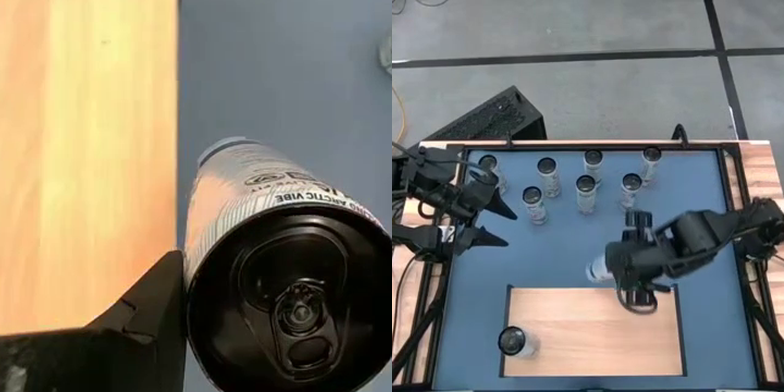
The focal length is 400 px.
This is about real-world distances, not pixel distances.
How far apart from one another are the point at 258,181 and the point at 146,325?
0.052 meters

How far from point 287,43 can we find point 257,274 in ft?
1.259

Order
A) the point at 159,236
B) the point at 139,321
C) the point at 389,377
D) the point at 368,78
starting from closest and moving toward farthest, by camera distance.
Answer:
1. the point at 139,321
2. the point at 159,236
3. the point at 389,377
4. the point at 368,78

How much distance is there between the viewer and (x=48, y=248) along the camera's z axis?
0.682ft

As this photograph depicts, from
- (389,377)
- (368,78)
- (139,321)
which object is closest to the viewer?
(139,321)

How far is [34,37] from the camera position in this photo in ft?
0.749

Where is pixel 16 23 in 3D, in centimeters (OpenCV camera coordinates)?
(-9.4, -9.2, 22.9)

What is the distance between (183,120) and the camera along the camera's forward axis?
0.393 m

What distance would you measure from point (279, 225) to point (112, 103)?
0.160 m

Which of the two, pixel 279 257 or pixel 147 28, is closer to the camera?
pixel 279 257

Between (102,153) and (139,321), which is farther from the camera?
(102,153)

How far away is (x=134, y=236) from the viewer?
0.210 meters

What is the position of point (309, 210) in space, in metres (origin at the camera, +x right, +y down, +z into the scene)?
(0.025, 0.003, 0.083)

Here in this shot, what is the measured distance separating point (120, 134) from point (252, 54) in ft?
0.801

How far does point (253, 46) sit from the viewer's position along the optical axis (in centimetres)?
41.1

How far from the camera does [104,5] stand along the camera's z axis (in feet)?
0.768

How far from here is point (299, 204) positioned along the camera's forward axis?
0.271ft

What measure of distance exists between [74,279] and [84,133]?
0.074m

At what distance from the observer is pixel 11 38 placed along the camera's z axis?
0.747ft

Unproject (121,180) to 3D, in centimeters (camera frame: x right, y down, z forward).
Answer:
(-3.8, -0.8, 21.4)

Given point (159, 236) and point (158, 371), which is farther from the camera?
point (159, 236)

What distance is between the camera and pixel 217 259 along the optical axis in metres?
0.086

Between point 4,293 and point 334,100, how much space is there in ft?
1.144
